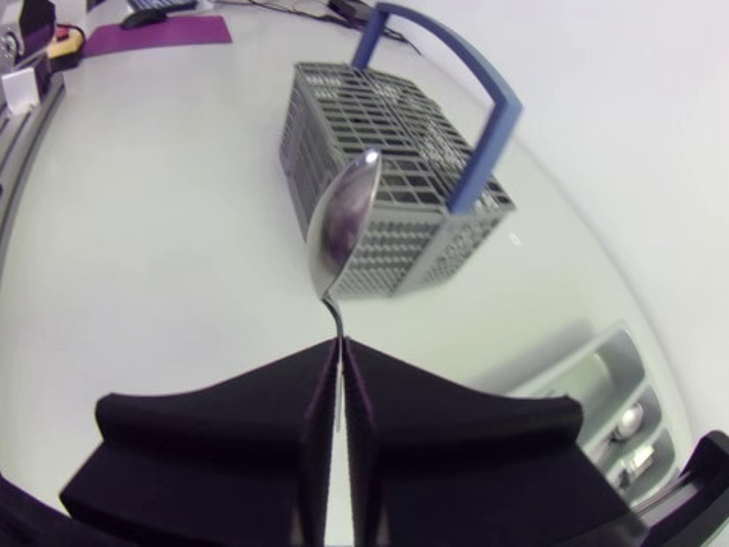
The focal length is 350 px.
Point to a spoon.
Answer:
(345, 221)

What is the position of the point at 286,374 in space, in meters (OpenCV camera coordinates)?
(-0.016, 0.021, 0.070)

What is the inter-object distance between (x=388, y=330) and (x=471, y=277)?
0.132 m

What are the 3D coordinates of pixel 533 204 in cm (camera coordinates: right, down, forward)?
(29.2, -11.5, 53.5)

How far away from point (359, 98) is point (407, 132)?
0.062 metres

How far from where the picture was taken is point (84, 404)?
177mm

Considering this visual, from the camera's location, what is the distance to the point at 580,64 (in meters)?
0.496

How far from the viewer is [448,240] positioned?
267mm

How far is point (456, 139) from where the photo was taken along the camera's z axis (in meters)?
0.303

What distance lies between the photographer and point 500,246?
1.414 feet

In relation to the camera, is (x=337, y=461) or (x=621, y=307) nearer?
(x=337, y=461)

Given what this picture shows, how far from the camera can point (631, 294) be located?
0.508 metres

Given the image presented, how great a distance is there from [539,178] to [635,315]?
1.070 feet

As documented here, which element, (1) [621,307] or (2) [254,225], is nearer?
(2) [254,225]

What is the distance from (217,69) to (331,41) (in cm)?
37.0

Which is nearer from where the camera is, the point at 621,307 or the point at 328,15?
the point at 621,307

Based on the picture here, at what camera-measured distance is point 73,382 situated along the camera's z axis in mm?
182

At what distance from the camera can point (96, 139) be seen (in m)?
0.314
